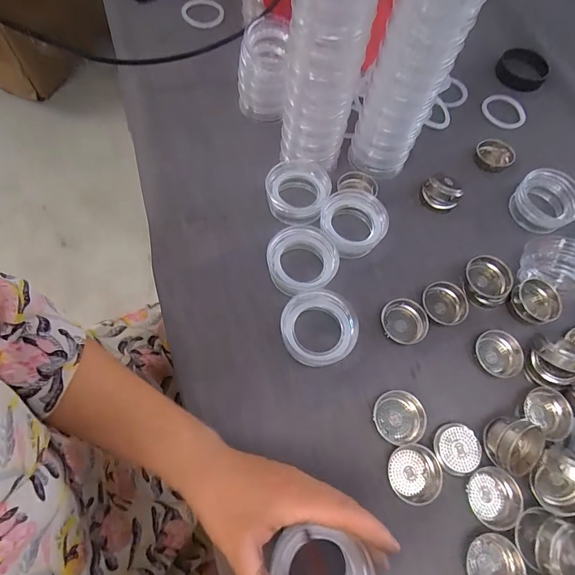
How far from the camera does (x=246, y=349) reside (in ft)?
1.15

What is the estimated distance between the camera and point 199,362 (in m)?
0.35

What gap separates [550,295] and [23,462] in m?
0.46

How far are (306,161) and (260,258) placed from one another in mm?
128

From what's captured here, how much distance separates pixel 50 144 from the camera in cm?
140.9

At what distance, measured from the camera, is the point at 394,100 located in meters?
0.38

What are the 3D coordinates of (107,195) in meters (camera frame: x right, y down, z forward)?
(-0.589, -0.299, 1.251)

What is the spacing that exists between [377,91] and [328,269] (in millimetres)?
187

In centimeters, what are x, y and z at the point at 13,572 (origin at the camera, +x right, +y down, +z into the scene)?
(-16.5, 17.2, 23.1)

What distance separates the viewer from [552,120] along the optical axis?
1.689ft

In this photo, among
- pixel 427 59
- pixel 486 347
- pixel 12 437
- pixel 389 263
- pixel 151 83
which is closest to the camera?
pixel 12 437

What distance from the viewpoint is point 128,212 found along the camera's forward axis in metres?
1.24

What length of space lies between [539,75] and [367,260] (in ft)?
1.31

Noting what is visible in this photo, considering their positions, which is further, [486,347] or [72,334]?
[486,347]

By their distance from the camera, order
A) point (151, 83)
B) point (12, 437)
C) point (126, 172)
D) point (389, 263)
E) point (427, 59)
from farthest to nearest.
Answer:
point (126, 172), point (151, 83), point (389, 263), point (427, 59), point (12, 437)

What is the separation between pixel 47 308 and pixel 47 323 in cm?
1.8

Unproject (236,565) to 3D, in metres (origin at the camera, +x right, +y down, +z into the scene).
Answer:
(-0.032, 0.176, 0.242)

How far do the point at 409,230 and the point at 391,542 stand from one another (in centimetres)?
30.5

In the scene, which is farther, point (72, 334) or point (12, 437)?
point (72, 334)

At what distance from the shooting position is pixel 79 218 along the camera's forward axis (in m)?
1.28

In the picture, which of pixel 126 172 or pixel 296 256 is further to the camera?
pixel 126 172

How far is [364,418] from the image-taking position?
1.110 feet

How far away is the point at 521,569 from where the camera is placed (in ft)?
0.96
